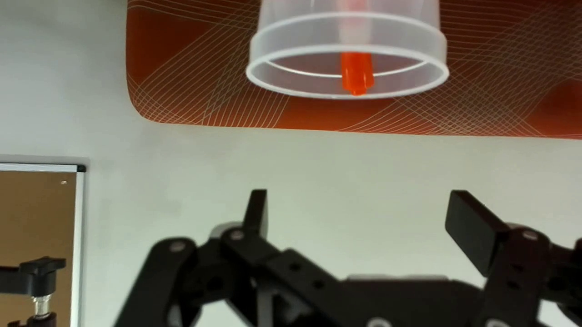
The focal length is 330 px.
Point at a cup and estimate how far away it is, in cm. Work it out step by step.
Pixel: (300, 36)
Edges: (249, 49), (446, 49)
Size in pixels = 446 − 249 = 197 px
Real size ≈ 8.0 cm
Depth = focal length × real size ÷ size in pixels = 330 × 8.0 ÷ 197 = 13.4 cm
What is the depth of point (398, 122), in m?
0.88
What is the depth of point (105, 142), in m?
0.97
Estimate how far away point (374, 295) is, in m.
0.09
